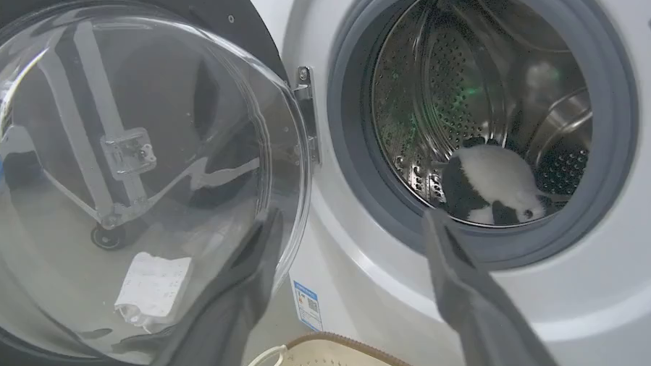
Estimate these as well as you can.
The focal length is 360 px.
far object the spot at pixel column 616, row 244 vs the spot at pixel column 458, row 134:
The spot at pixel column 458, row 134
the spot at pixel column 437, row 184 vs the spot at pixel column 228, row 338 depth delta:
57.5cm
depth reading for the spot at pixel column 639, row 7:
23.2cm
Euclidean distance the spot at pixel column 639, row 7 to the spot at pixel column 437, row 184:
43.3cm
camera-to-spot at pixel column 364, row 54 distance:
44.7cm
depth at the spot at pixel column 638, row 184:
26.5cm
